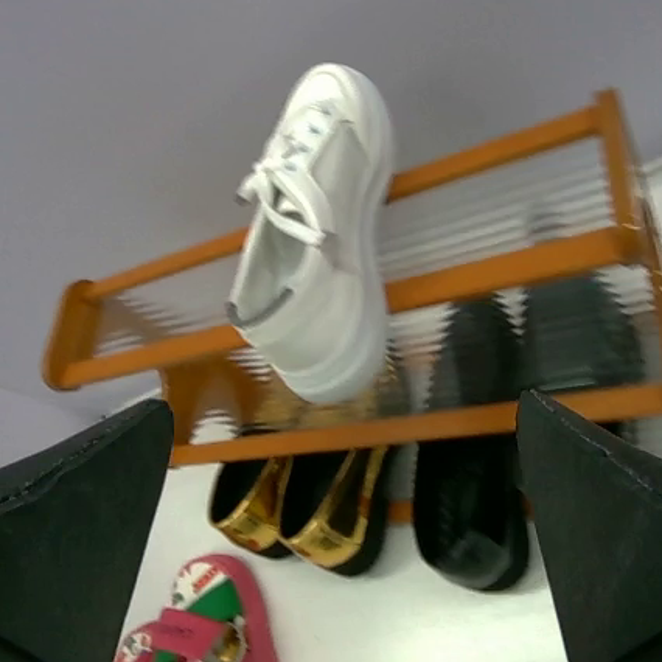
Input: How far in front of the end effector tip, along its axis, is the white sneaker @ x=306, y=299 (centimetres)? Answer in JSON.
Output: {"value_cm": 13.3}
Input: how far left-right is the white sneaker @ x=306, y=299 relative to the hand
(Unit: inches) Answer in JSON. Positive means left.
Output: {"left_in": 0.9}
